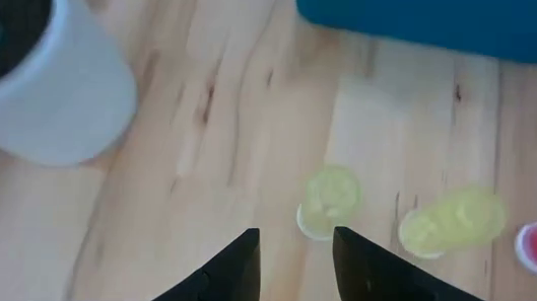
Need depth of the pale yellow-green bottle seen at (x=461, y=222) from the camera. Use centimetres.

About 12.3 cm.

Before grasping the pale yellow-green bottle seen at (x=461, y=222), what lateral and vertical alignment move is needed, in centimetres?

Right by 6.2 cm, up by 0.0 cm.

